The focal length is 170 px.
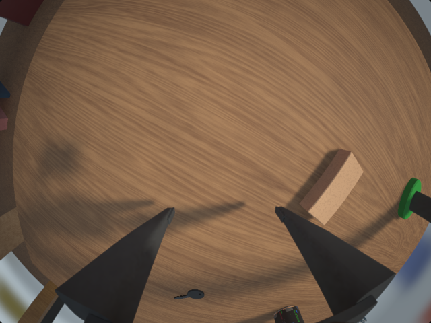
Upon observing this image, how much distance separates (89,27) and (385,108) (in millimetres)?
404

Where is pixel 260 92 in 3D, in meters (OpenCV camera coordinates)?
(0.041, -0.062, 0.138)

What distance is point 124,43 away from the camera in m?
0.122

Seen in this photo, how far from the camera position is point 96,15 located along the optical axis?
0.108 meters

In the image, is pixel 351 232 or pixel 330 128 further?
pixel 351 232

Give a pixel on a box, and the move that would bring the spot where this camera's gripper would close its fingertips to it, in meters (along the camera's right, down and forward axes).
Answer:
(332, 186), offset (0.110, -0.016, 0.004)

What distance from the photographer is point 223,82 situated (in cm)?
13.5

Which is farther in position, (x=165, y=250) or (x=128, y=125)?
(x=165, y=250)

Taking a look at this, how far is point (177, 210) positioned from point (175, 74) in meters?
0.130

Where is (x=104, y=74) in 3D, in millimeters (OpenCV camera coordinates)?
(-114, -89, 128)

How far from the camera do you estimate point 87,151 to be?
0.145 meters

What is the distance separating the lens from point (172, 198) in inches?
6.22

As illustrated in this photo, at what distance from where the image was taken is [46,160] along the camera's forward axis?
0.478 ft

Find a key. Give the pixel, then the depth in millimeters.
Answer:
(192,294), 191 millimeters

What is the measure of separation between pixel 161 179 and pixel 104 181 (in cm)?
7.0

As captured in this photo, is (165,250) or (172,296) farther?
(172,296)

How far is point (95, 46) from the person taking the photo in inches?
4.70

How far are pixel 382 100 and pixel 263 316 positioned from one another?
42.6 cm

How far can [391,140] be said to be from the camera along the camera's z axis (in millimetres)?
149
